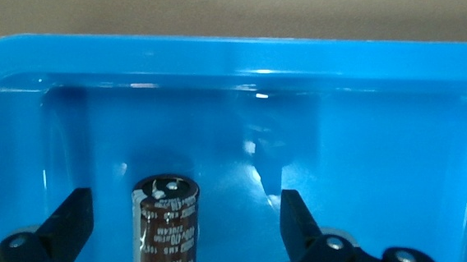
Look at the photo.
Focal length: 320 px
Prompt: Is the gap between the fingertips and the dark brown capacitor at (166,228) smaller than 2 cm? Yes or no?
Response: no

